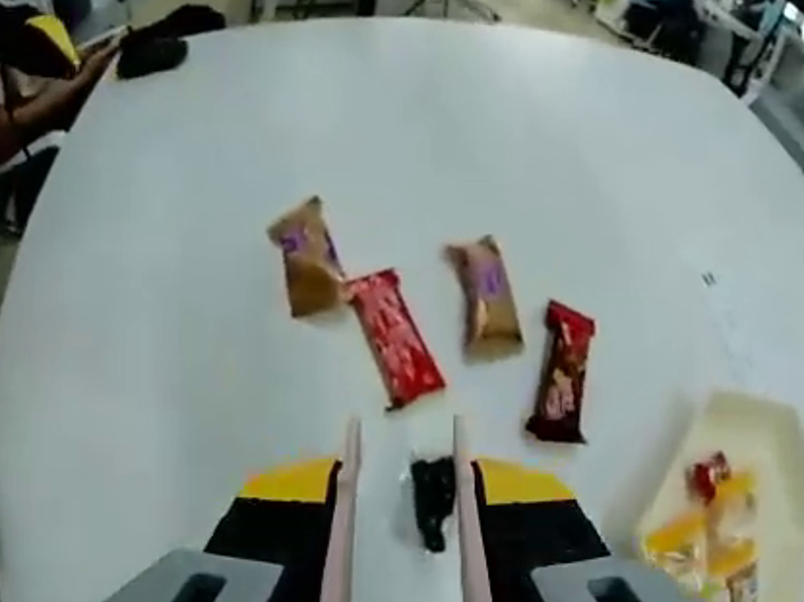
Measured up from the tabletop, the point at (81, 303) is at 0 cm.
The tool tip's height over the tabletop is 8 cm.
